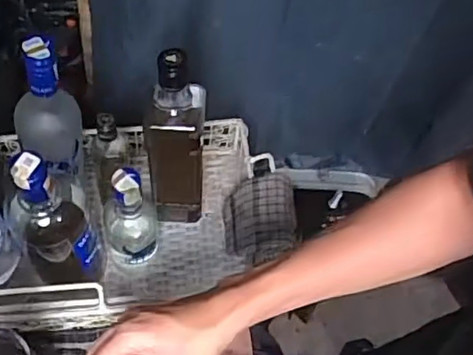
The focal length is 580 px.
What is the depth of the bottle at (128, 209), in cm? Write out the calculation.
Endpoints: (131, 167), (131, 264)
True size ≈ 11.2 cm
Apparent size = 264 − 167 = 97 px
Distance from the camera = focal length × true size ÷ apparent size = 580 × 11.2 ÷ 97 = 67.0 cm
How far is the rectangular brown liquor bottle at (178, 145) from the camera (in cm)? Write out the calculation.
Endpoints: (177, 48), (171, 222)
True size ≈ 19.1 cm
Apparent size = √((177 − 171)² + (222 − 48)²) = 174 px
Distance from the camera = focal length × true size ÷ apparent size = 580 × 19.1 ÷ 174 = 63.7 cm
